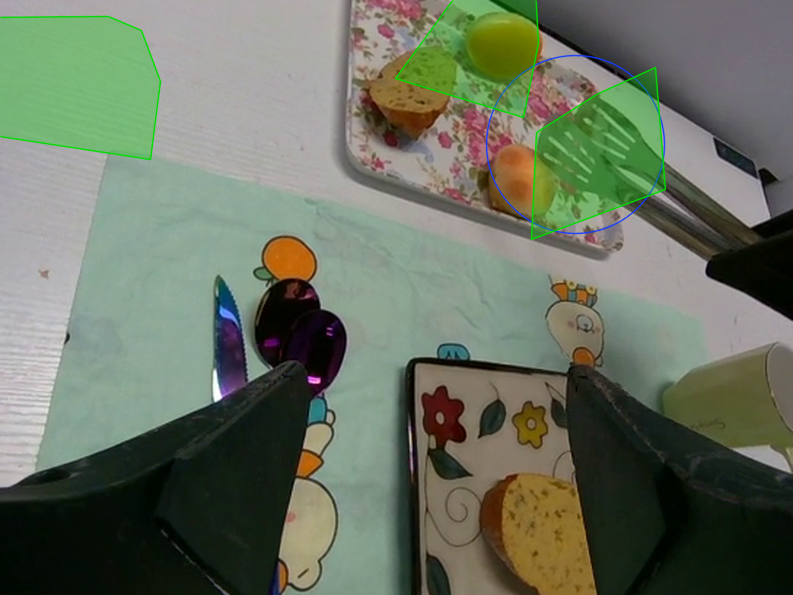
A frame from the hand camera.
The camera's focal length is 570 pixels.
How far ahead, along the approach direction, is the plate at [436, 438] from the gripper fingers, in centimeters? 9.1 centimetres
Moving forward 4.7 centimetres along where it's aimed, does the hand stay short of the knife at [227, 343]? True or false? true
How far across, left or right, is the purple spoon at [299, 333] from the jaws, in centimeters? left 8.7 centimetres
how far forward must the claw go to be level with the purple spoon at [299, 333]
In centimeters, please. 12.0 centimetres
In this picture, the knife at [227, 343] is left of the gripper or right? left
